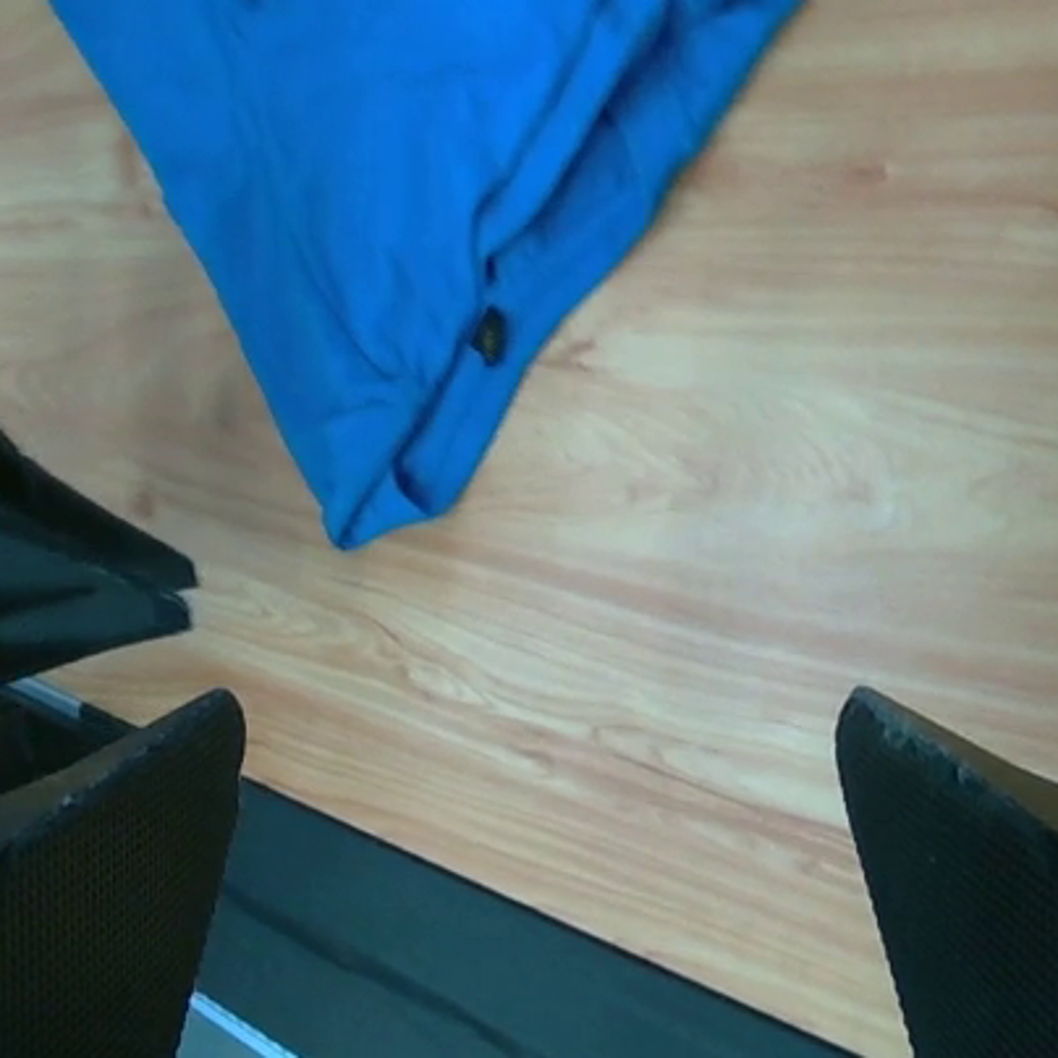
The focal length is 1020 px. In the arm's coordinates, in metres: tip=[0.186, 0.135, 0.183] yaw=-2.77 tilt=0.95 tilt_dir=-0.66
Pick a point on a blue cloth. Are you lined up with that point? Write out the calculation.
Blue cloth: at (399, 147)
Spot straight below the gripper: (900, 602)
Gap right in the picture ≈ -0.185 m
Gap up in the picture ≈ 0.159 m
Picture right, in the arm's axes = (cos(yaw), sin(yaw)) = (cos(-2.77), sin(-2.77)) = (-0.932, -0.363)
Picture up, in the arm's axes = (-sin(yaw), cos(yaw)) = (0.363, -0.932)
Move = gap right × picture right + gap up × picture up = -0.185 × (-0.932, -0.363) + 0.159 × (0.363, -0.932) = (0.230, -0.081) m
Target = tip + move = (0.186, 0.135) + (0.230, -0.081) = (0.416, 0.054) m
Distance to move = √(0.230² + (-0.081)²) = 0.244 m
Lined up (within 0.02 m)? 0.244 ≥ 0.02, so no
